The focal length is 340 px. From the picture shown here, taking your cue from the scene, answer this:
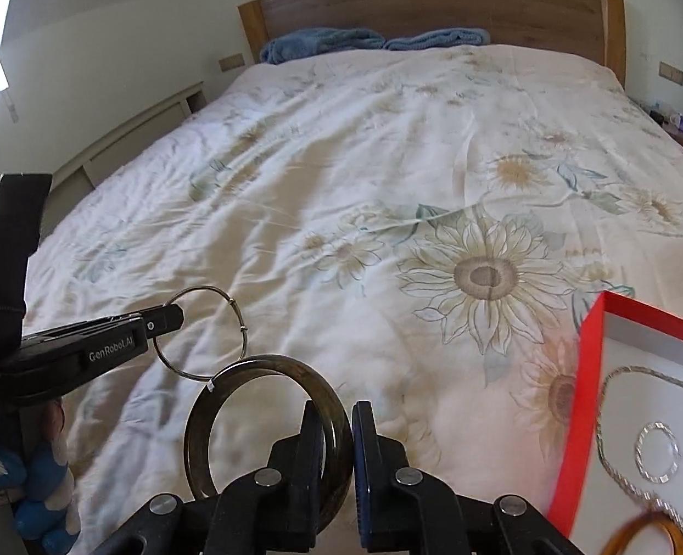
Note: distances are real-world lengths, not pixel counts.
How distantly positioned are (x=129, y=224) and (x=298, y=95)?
0.622m

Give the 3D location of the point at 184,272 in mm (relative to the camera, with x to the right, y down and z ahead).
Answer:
(-149, -9, 299)

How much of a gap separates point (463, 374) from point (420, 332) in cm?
3.9

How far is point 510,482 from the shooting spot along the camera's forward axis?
0.138m

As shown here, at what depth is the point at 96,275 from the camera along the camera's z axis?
35.4cm

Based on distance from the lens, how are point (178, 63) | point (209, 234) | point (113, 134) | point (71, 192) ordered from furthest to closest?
point (178, 63) → point (113, 134) → point (71, 192) → point (209, 234)

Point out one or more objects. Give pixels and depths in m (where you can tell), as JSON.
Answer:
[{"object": "amber bangle", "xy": [681, 554]}, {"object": "red box", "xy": [593, 390], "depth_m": 0.124}, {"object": "silver chain necklace", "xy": [615, 472]}, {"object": "dark brown bangle", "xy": [219, 395]}]

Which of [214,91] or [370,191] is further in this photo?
[214,91]

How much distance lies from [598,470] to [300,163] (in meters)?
0.429

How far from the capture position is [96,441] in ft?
0.660

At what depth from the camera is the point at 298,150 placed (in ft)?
1.432

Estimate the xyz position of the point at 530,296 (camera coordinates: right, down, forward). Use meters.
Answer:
(0.135, 0.010, 0.216)

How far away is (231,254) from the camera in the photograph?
1.041 ft

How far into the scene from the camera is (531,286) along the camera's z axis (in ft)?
0.727

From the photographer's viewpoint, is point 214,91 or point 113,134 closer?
point 113,134

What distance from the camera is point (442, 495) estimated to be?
64 millimetres

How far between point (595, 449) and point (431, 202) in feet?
0.863

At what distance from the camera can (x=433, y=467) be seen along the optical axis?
0.155m
